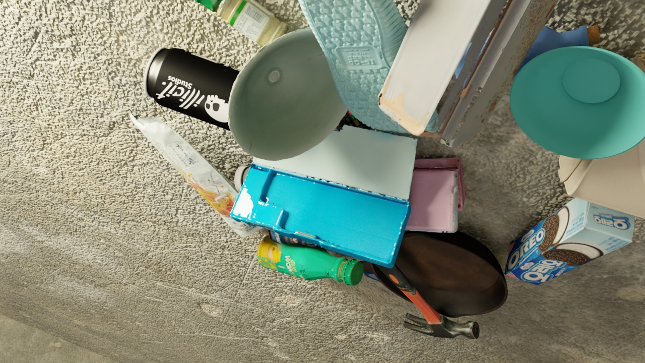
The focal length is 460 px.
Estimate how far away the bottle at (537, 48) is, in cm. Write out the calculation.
Opposite edges: (454, 74), (598, 27)
Real size ≈ 15.3 cm
Apparent size = √((598 - 454)² + (74 - 27)²) = 151 px
Distance = focal length · real size / apparent size = 460 · 15.3 / 151 = 46.6 cm
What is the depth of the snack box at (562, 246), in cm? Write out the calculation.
Opposite edges: (505, 272), (631, 215)
Real size ≈ 18.4 cm
Apparent size = √((631 - 505)² + (272 - 215)²) = 138 px
Distance = focal length · real size / apparent size = 460 · 18.4 / 138 = 61.3 cm
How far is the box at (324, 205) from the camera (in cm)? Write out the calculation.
Opposite edges: (251, 161), (410, 211)
Real size ≈ 23.0 cm
Apparent size = √((410 - 251)² + (211 - 161)²) = 167 px
Distance = focal length · real size / apparent size = 460 · 23.0 / 167 = 63.4 cm
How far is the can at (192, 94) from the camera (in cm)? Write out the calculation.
Opposite edges: (146, 69), (229, 99)
Real size ≈ 11.7 cm
Apparent size = √((229 - 146)² + (99 - 69)²) = 88 px
Distance = focal length · real size / apparent size = 460 · 11.7 / 88 = 61.2 cm
